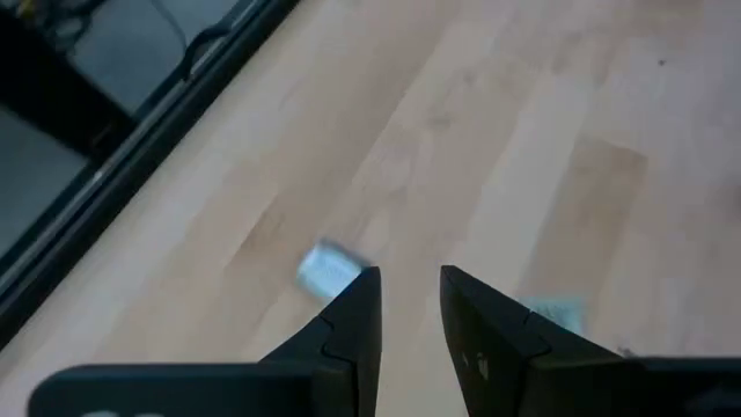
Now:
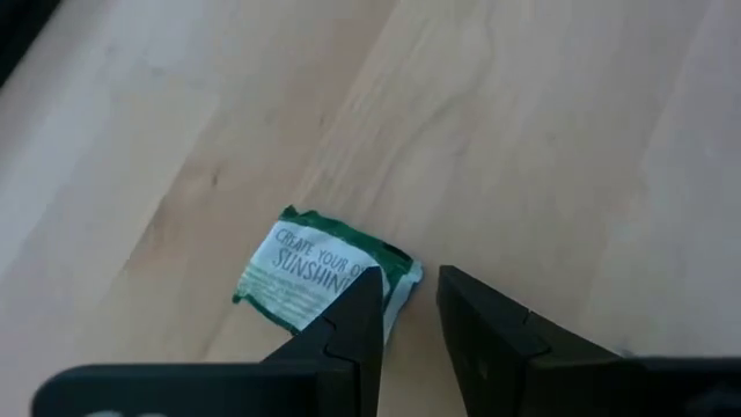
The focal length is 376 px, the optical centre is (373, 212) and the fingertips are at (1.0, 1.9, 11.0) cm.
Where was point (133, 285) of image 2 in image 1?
[231, 279]
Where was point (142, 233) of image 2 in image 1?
[239, 247]
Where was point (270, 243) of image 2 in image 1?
[308, 254]
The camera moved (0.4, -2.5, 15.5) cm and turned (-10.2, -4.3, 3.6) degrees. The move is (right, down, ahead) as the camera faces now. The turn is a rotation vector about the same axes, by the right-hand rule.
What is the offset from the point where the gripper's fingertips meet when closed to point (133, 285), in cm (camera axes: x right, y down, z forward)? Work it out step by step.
Match in image 1: (231, 279)
Lens distortion: small
Without the rotation = (231, 279) rotated by (10.2, 4.3, -3.6) degrees = (267, 218)
Shift in x = 267 - 133 = 134 px
Pixels from centre = 267 - 373 = -106 px
Depth = (focal length · move right - pixels from centre · move ahead) / shift = (376 · 0.4 - (-106) · 15.5) / 134 = (150.4 - (-1643)) / 134 = 1793.4 / 134 = 13.4 cm
Right of the camera = (x - centre x) · depth / focal length = (133 - 373) · 13.4 / 376 = -8.6 cm
Down from the camera = (y - centre y) · depth / focal length = (285 - 212) · 13.4 / 376 = 2.6 cm
From the fingertips = (right, down, depth) - fingertips = (-8.6, 2.6, 13.4) - (1.0, 1.9, 11.0) = (-9.6, 0.7, 2.4) cm
Is that point where the fingertips would close? no
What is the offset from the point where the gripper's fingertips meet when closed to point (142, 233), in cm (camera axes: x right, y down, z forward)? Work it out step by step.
Match in image 1: (239, 247)
Lens distortion: small
Without the rotation = (239, 247) rotated by (10.2, 4.3, -3.6) degrees = (271, 187)
Shift in x = 271 - 142 = 129 px
Pixels from centre = 271 - 373 = -102 px
Depth = (focal length · move right - pixels from centre · move ahead) / shift = (376 · 0.4 - (-102) · 15.5) / 129 = (150.4 - (-1581)) / 129 = 1731.4 / 129 = 13.4 cm
Right of the camera = (x - centre x) · depth / focal length = (142 - 373) · 13.4 / 376 = -8.2 cm
Down from the camera = (y - centre y) · depth / focal length = (233 - 212) · 13.4 / 376 = 0.7 cm
From the fingertips = (right, down, depth) - fingertips = (-8.2, 0.7, 13.4) - (1.0, 1.9, 11.0) = (-9.2, -1.2, 2.4) cm
Is that point where the fingertips would close? no
